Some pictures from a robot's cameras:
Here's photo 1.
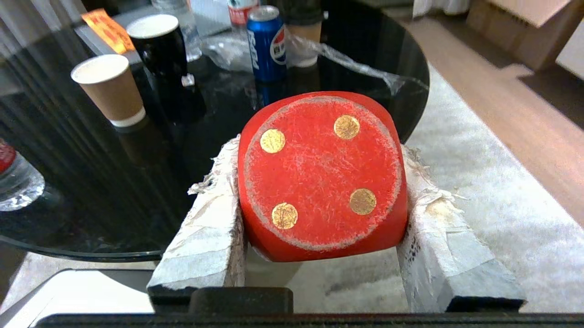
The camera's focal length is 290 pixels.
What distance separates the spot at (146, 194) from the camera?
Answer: roughly 15.5 in
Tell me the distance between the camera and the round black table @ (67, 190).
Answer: roughly 16.0 in
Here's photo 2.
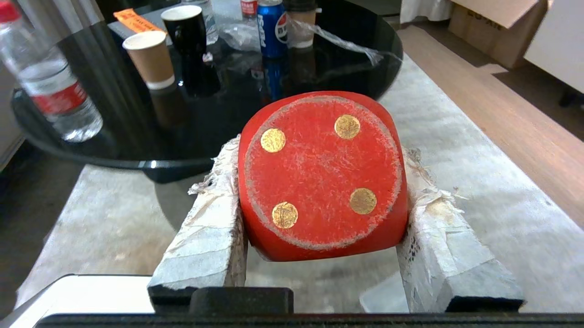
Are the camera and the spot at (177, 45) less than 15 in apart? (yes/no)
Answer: no
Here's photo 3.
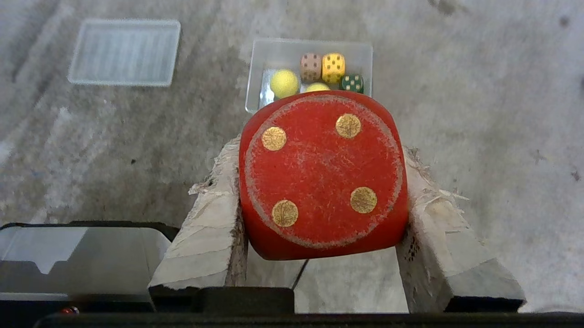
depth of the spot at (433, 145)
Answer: roughly 26.3 in
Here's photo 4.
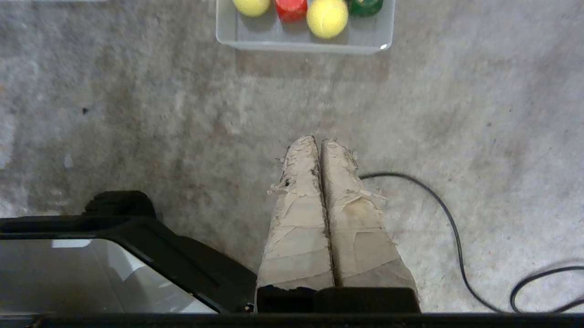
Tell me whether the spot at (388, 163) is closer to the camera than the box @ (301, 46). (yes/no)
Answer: no
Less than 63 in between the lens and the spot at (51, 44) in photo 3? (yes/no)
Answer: yes
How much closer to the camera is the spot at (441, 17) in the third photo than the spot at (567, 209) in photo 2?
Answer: 5.3 in
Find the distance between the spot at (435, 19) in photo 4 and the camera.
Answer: roughly 19.6 in
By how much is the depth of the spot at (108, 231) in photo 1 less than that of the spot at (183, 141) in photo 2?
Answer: 5.3 in
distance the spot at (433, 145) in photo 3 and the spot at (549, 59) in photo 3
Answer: roughly 14.6 in
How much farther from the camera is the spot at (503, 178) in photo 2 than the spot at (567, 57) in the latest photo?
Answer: 18.1 in
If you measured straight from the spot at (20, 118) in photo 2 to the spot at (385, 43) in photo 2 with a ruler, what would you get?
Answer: roughly 31.5 in
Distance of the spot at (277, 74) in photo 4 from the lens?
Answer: roughly 20.6 in
